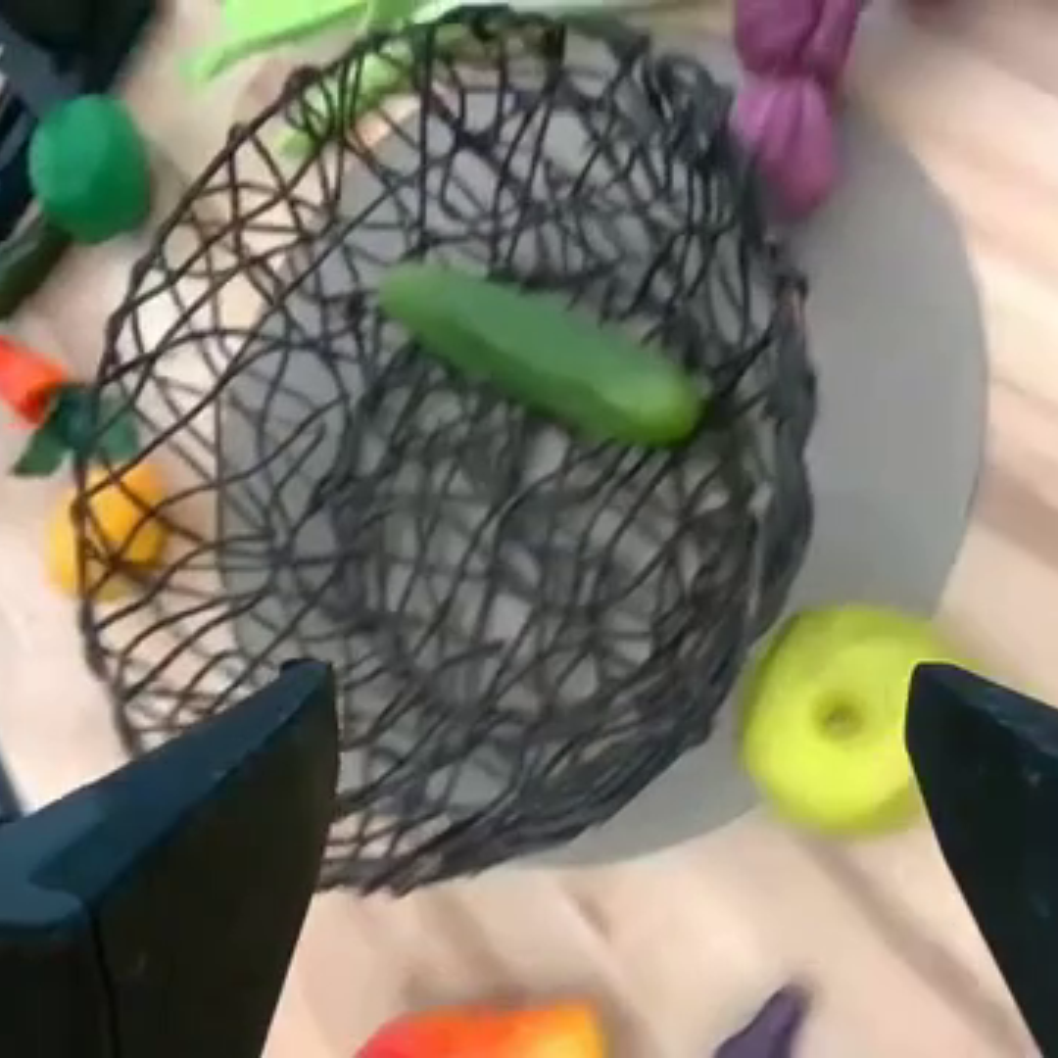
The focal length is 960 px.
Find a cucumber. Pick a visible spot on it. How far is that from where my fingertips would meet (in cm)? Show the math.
Where the fingertips would meet: at (641, 702), depth ≈ 10.9 cm
Cucumber: at (565, 365), depth ≈ 37.6 cm
Ahead = object depth − fingertip depth = 37.6 − 10.9 = 26.7 cm
Right of the fingertips ≈ -0.4 cm
Down from the fingertips ≈ -8.7 cm
Straight-line distance = √(ahead² + right² + down²) = √(26.7² + (-0.4)² + (-8.7)²) = 28.1 cm
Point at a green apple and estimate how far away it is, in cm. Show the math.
Position in the image: (827, 689)
Edges: (808, 825), (868, 606)
Span in pixels = √((868 − 808)² + (825 − 606)²) = 227 px
Actual span ≈ 6.8 cm
Depth = focal length × actual span ÷ span in pixels = 960 × 6.8 ÷ 227 = 28.8 cm
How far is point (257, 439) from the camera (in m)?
0.502
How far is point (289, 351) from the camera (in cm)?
49.1
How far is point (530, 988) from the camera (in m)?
0.380
